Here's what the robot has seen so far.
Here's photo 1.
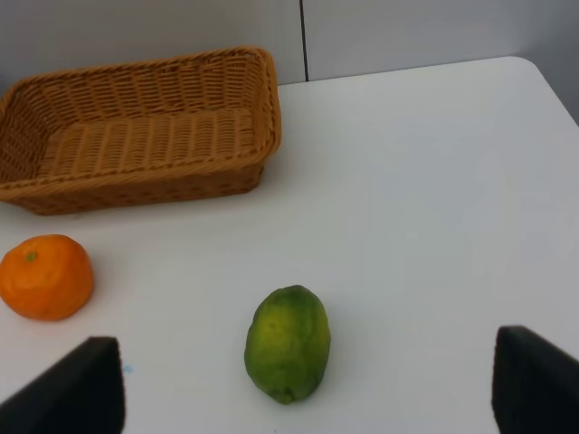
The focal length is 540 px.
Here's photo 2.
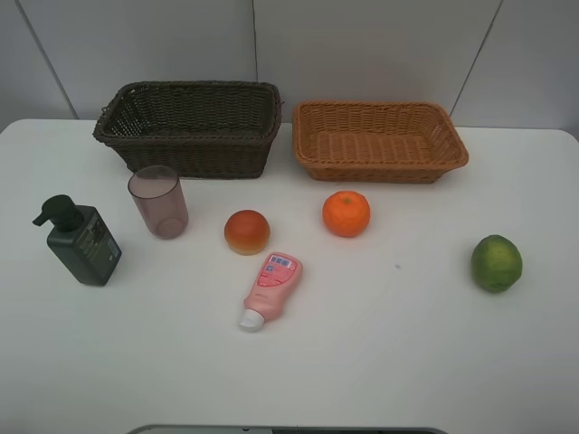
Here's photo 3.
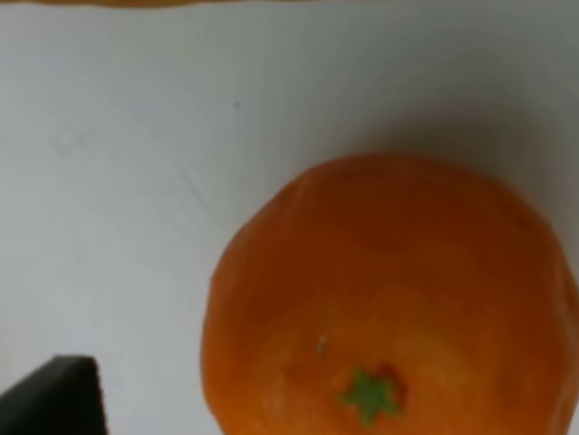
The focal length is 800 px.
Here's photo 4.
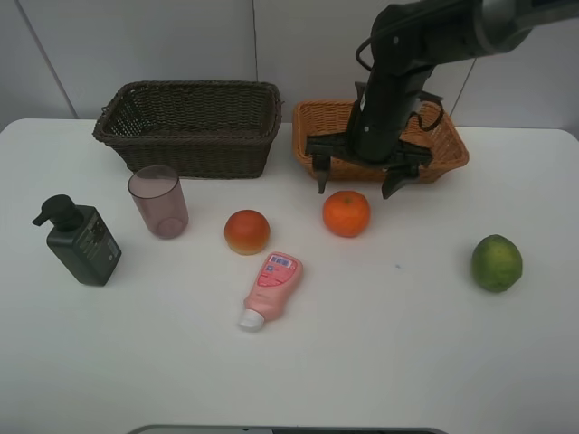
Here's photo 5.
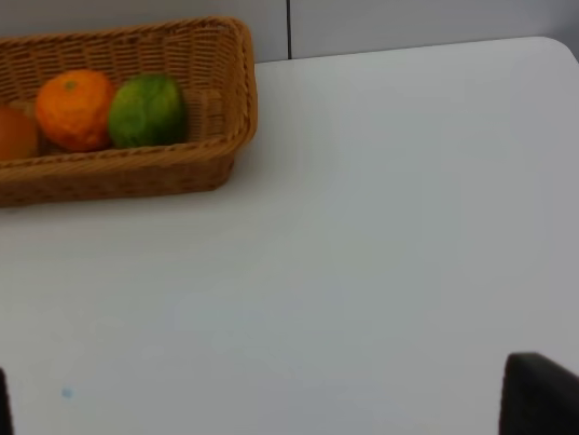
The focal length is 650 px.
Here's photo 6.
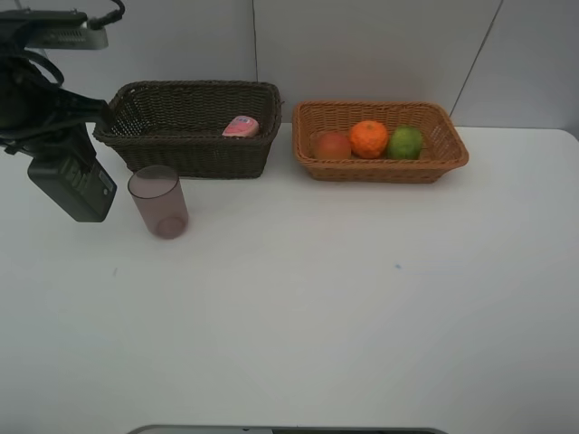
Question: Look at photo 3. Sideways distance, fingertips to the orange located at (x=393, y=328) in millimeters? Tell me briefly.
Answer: Just about 2 mm left.

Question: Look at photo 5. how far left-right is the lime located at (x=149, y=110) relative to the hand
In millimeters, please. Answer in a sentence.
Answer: That's 70 mm left.

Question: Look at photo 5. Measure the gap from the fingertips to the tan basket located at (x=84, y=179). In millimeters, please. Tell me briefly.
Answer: Around 416 mm to the tan basket located at (x=84, y=179).

